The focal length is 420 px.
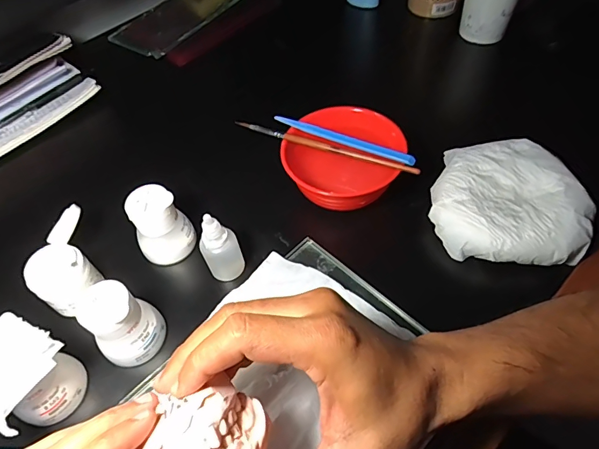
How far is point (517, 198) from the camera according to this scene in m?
0.355

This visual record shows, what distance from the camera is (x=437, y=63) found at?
0.633 metres

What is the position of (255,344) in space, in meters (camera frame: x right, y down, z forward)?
(-0.020, 0.054, 0.187)

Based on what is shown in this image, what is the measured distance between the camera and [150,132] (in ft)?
1.915

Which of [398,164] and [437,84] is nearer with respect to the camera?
[398,164]

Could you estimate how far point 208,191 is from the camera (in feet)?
1.956

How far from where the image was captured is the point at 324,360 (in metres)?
0.191

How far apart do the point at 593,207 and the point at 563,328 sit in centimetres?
14.0

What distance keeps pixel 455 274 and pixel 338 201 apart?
126mm

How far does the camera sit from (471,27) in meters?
0.536

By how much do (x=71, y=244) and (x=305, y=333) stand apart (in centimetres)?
24.6

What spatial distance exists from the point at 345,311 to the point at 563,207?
9.08 inches

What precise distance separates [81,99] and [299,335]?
465mm

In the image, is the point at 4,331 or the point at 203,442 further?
the point at 4,331

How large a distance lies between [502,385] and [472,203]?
16.5 cm

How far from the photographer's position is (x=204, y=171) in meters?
0.592

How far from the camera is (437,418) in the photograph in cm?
21.7

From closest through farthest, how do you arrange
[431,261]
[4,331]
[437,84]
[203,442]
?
1. [203,442]
2. [4,331]
3. [431,261]
4. [437,84]

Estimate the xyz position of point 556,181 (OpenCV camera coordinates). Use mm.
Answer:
(213, -36, 350)

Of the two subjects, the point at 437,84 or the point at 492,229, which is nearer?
the point at 492,229

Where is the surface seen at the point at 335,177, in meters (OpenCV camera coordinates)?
(0.035, -0.045, 0.404)

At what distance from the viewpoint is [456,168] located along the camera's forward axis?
1.237 feet

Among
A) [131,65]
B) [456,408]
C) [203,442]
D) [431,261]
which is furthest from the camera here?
[131,65]
